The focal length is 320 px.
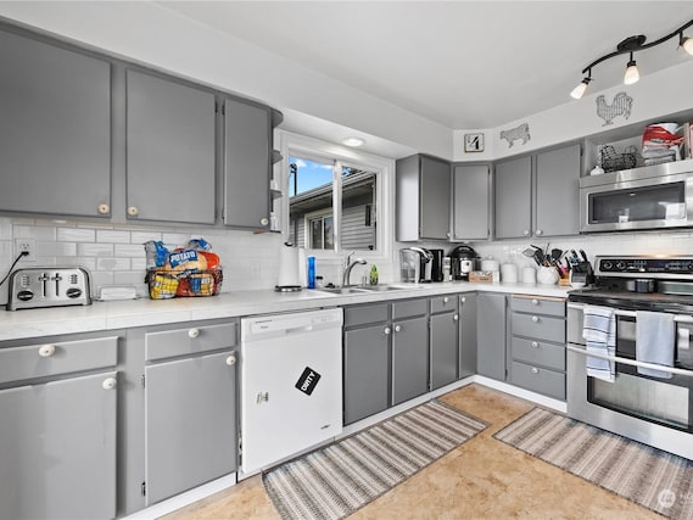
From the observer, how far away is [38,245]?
71.0 inches

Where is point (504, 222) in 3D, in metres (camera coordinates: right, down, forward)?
(1.66, -0.40, 3.33)

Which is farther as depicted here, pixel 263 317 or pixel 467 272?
pixel 467 272

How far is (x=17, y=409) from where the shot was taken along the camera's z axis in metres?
1.27

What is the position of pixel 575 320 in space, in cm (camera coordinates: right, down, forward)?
(175, 46, 240)

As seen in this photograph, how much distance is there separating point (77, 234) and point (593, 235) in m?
3.89

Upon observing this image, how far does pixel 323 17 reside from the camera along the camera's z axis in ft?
6.18

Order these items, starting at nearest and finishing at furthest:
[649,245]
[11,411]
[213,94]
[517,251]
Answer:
[11,411], [213,94], [649,245], [517,251]

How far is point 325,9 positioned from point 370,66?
1.97 ft

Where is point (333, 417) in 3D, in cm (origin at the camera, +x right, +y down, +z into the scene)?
(-8, 102, 210)

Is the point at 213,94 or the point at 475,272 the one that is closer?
the point at 213,94

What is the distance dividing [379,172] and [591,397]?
105 inches

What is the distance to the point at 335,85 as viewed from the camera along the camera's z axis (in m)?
2.52

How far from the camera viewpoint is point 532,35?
1988 mm

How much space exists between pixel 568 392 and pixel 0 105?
150 inches

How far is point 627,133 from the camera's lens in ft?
8.60

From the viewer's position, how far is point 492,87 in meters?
2.62

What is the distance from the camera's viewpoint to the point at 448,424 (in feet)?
7.82

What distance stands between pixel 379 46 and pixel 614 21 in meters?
1.38

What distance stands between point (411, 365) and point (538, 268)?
174 cm

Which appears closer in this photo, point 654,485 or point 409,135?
point 654,485

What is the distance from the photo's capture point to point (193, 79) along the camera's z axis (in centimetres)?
193

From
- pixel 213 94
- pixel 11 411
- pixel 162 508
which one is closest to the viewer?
pixel 11 411
